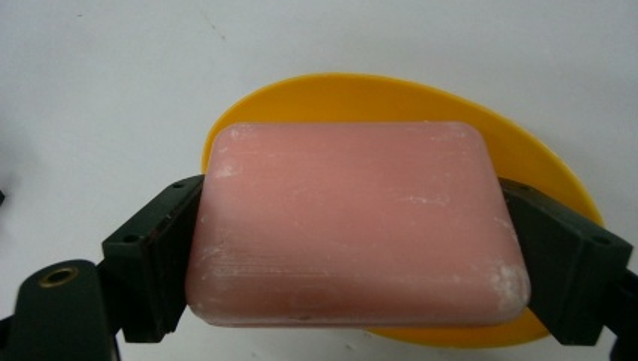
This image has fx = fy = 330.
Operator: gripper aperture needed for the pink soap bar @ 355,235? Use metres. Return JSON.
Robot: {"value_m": 0.049}
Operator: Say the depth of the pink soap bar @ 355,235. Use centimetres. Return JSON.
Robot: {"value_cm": 7.0}
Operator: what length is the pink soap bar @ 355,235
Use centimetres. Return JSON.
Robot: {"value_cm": 7.0}
